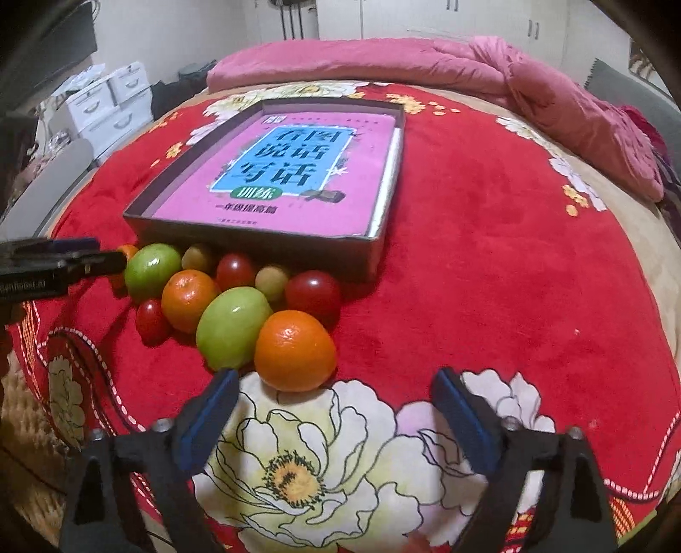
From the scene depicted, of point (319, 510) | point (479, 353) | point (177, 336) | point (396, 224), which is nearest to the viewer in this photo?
point (319, 510)

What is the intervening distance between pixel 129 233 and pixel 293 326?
0.229 meters

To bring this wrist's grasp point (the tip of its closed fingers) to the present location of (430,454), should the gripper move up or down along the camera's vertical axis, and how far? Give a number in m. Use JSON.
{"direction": "down", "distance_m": 0.038}

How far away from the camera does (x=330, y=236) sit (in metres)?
0.138

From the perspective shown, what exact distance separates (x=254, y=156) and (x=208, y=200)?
0.280 feet

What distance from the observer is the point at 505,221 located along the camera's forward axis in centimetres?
19.4

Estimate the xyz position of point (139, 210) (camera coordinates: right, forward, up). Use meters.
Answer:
(-0.190, 0.186, 0.084)

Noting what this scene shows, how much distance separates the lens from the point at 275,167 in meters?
0.239

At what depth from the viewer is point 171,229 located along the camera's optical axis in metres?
0.163

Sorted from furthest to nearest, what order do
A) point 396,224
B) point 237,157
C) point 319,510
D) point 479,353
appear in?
point 237,157
point 396,224
point 479,353
point 319,510

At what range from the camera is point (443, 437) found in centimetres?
10.6

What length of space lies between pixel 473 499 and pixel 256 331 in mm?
145

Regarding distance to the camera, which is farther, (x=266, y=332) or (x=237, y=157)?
(x=237, y=157)

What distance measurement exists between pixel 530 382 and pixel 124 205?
1.449ft

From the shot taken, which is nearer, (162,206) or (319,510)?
(319,510)

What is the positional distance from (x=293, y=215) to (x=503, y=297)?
0.545 feet

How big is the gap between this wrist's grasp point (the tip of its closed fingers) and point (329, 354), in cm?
1.2

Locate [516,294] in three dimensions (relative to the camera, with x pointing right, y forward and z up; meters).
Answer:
(0.124, 0.150, 0.002)

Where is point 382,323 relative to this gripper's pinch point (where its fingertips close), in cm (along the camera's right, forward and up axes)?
(2.4, 1.7, 2.2)

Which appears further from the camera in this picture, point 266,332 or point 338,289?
point 338,289

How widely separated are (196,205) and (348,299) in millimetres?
176

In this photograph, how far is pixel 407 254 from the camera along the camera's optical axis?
17.2cm

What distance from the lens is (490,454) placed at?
5.6cm

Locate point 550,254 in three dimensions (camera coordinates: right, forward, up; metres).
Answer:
(0.185, 0.170, 0.038)

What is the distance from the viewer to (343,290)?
0.163 metres

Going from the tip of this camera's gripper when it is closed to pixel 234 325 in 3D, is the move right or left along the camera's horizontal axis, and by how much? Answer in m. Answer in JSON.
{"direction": "left", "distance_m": 0.055}

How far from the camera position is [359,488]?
0.098m
